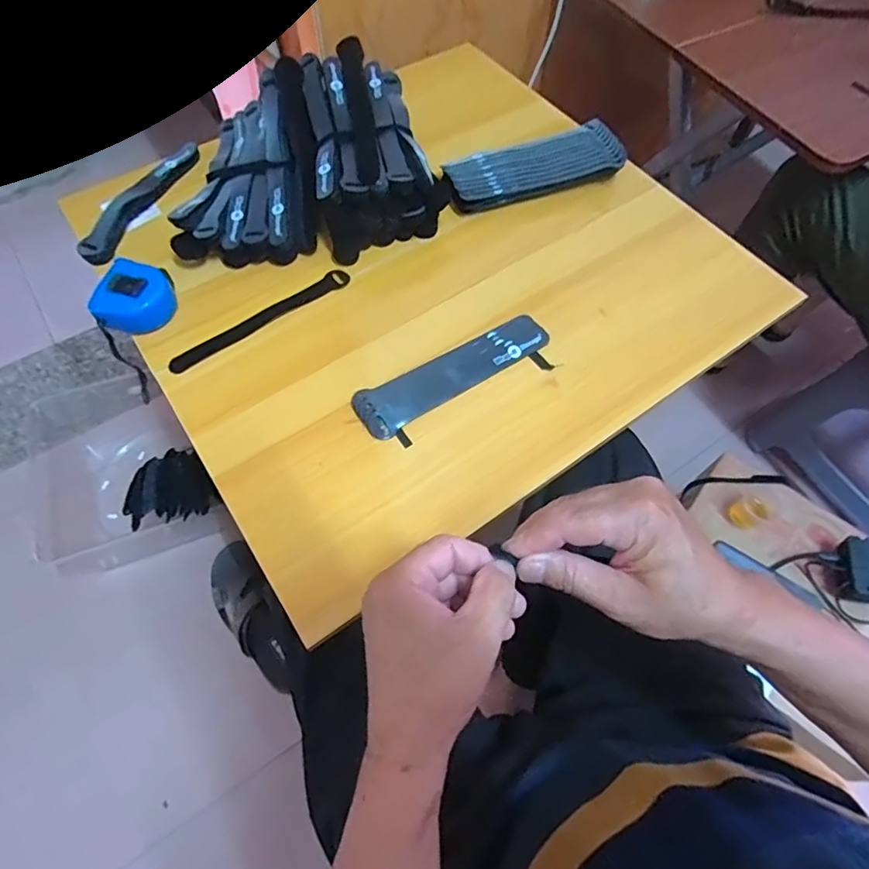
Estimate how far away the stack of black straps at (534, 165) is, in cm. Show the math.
Endpoints: (451, 191), (621, 142)
Physical size ≈ 20.5 cm
Apparent size = √((621 - 451)² + (191 - 142)²) = 177 px
Focal length ≈ 540 px
Depth = focal length × physical size / apparent size = 540 × 20.5 / 177 = 62.5 cm
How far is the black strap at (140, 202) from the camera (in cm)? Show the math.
Endpoints: (190, 144), (86, 262)
Physical size ≈ 17.9 cm
Apparent size = √((190 - 86)² + (262 - 144)²) = 157 px
Depth = focal length × physical size / apparent size = 540 × 17.9 / 157 = 61.6 cm
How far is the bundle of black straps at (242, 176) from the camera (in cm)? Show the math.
Endpoints: (284, 56), (284, 265)
Physical size ≈ 22.6 cm
Apparent size = 265 - 56 = 209 px
Depth = focal length × physical size / apparent size = 540 × 22.6 / 209 = 58.4 cm
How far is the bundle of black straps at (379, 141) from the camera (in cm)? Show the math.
Endpoints: (339, 43), (407, 241)
Physical size ≈ 23.3 cm
Apparent size = √((407 - 339)² + (241 - 43)²) = 209 px
Depth = focal length × physical size / apparent size = 540 × 23.3 / 209 = 60.2 cm
